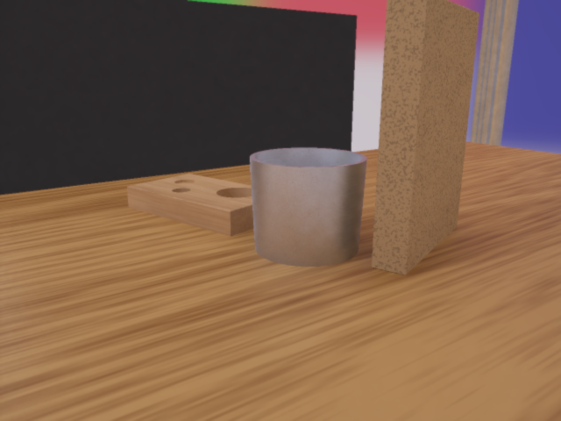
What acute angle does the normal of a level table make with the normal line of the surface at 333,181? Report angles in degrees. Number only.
88

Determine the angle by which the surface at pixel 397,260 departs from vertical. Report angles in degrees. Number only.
0

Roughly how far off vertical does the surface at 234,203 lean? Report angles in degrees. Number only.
90

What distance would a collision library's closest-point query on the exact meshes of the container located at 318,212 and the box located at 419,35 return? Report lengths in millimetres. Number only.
17

